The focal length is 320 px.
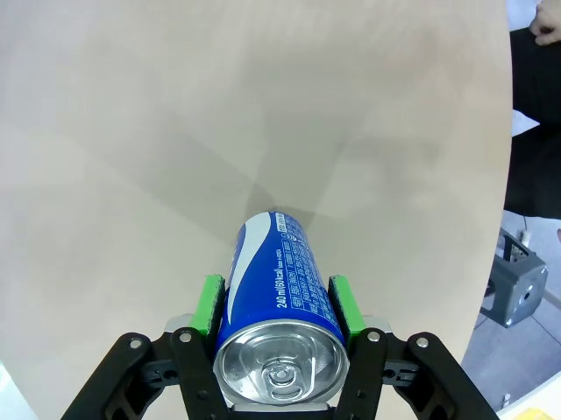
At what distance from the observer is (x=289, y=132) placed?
22.5 cm

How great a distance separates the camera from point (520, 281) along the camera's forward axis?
3.092 ft

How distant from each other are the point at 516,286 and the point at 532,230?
0.739 metres

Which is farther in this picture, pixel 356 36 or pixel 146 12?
pixel 356 36

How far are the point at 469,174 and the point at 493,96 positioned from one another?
81 mm

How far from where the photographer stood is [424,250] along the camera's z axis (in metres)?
0.275

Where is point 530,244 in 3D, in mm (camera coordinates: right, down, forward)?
(1451, 162, 1445)

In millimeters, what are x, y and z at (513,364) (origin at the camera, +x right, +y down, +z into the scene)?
(1805, 1157, 1811)

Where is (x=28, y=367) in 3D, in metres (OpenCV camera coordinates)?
(-0.301, 0.179, 0.255)

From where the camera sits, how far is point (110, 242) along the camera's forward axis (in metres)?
0.229

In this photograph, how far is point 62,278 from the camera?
0.231 m

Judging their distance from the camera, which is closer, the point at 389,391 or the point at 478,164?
the point at 478,164

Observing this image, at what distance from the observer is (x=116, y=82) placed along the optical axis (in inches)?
7.63

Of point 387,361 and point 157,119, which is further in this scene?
point 157,119

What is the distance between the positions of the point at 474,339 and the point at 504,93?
186.0cm

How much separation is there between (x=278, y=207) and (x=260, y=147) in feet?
0.157

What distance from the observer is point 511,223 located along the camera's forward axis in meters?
1.350

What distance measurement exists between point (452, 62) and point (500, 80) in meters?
0.063

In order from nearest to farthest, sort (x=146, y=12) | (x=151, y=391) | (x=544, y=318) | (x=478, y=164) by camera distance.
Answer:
1. (x=151, y=391)
2. (x=146, y=12)
3. (x=478, y=164)
4. (x=544, y=318)

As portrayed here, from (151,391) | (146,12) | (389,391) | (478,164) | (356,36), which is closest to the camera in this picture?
(151,391)

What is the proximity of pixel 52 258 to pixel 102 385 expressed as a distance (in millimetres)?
214

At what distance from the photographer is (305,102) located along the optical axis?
220 millimetres

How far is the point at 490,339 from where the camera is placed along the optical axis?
162.6 centimetres
